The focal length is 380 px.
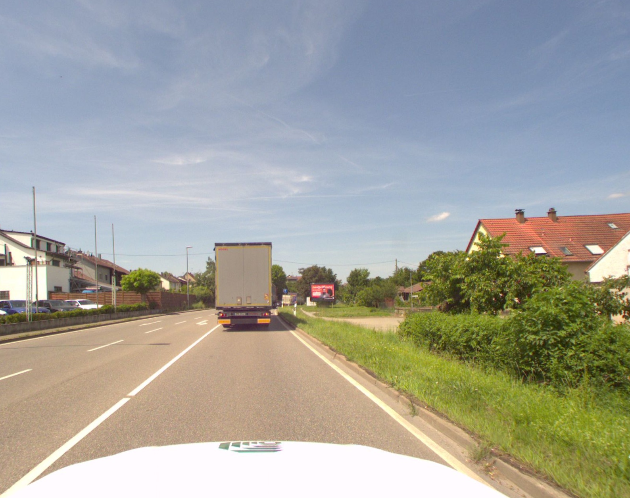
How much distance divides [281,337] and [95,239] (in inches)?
696

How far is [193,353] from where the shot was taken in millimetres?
10032

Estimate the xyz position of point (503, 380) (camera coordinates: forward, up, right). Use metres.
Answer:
(7.11, -2.26, 3.15)

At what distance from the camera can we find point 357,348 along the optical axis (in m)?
9.59

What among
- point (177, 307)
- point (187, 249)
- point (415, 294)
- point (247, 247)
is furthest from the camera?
point (187, 249)

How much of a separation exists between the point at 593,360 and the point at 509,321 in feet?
6.88

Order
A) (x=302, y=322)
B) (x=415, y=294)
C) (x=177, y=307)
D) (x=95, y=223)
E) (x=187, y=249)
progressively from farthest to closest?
(x=187, y=249), (x=177, y=307), (x=95, y=223), (x=302, y=322), (x=415, y=294)

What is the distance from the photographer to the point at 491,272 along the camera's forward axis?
42.2 ft

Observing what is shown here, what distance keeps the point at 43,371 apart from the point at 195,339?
21.9ft

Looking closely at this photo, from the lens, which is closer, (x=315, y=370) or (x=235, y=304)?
(x=315, y=370)

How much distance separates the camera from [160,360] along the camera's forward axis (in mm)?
8638

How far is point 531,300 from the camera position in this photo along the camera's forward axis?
8.16m

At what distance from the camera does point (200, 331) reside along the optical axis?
54.7 feet

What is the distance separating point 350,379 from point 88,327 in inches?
676

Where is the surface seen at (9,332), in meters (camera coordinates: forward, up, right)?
(14.04, -3.39, -12.97)

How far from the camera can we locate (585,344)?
7.48 m

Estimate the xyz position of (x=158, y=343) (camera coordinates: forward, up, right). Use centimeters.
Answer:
(1220, -316, -537)

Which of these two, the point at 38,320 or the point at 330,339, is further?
the point at 38,320

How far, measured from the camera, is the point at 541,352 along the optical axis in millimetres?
7933

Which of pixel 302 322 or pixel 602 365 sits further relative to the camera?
pixel 302 322

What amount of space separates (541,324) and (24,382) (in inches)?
379

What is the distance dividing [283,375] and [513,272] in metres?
8.24

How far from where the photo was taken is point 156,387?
237 inches
